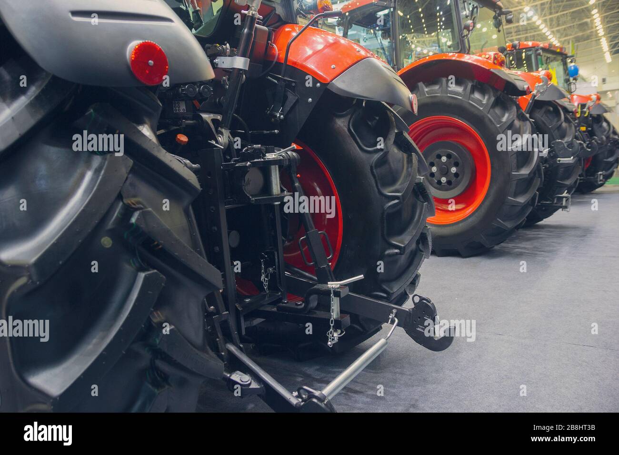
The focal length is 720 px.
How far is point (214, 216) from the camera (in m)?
3.31
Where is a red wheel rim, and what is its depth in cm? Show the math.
Position in the image: (296, 230)
Opposite edges: (288, 299), (322, 162)
Size in the image = sqrt((322 - 288)**2 + (299 - 162)**2) = 141 px
Real size ~ 77.0 cm
Depth = focal length * real size / size in the image = 720 * 77.0 / 141 = 393.2 cm
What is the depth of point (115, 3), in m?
2.53
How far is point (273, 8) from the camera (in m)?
3.83
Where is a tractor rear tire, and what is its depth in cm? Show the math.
Position in the image: (365, 214)
Opposite edges: (352, 346), (374, 103)
Size in the image = sqrt((374 - 352)**2 + (346 - 103)**2) = 244 px
Real size ~ 128.2 cm
Depth = focal length * real size / size in the image = 720 * 128.2 / 244 = 378.3 cm
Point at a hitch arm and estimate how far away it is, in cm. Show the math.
Position in the image: (386, 311)
Opposite edges: (286, 279), (453, 335)
Size in the image = sqrt((453 - 286)**2 + (335 - 279)**2) = 176 px
Real size ~ 92.3 cm
Depth = focal length * real size / size in the image = 720 * 92.3 / 176 = 377.6 cm
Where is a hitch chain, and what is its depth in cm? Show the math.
Position in the image: (336, 309)
Opposite edges: (329, 347), (342, 280)
Size in the image = sqrt((342 - 329)**2 + (347 - 280)**2) = 68 px
Real size ~ 33.1 cm
Depth = focal length * real size / size in the image = 720 * 33.1 / 68 = 350.5 cm
